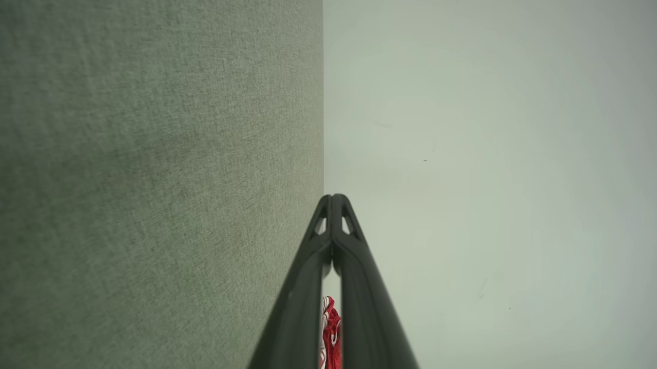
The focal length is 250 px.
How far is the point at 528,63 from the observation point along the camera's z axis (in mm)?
345

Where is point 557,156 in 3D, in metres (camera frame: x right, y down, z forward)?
(0.353, -0.034, 0.369)

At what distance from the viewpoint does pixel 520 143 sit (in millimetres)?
375

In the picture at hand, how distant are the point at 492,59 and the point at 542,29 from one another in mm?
76

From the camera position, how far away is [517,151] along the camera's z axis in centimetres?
38.0

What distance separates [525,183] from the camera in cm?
39.2

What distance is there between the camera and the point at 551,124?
0.356 m

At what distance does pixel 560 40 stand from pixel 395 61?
0.763 ft

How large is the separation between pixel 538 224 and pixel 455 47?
0.324m

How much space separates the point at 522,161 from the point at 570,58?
15.7 cm

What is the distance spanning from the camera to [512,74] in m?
0.354

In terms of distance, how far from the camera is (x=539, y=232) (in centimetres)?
41.4

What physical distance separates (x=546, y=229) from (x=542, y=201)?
56 millimetres

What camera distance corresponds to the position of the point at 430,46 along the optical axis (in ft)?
1.292

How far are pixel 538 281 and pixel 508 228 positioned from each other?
0.133m

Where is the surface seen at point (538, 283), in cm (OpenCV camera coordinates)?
(39.3, 19.6, 44.8)

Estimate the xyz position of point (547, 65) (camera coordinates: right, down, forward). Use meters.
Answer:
(0.314, -0.160, 0.339)

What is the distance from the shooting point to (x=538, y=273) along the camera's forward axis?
44.1 cm
